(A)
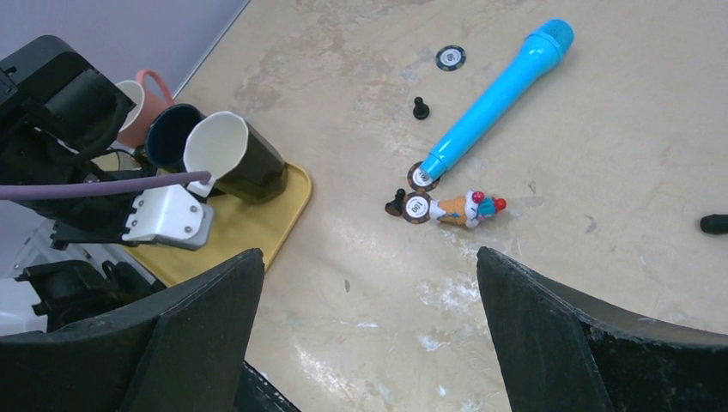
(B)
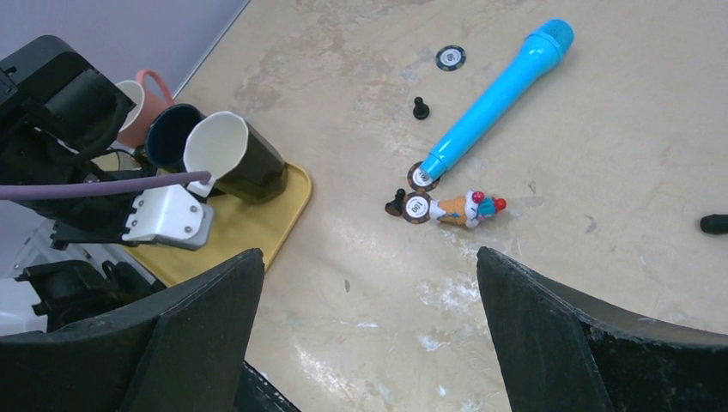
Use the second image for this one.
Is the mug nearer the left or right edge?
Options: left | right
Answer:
left
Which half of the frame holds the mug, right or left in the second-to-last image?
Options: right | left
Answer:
left
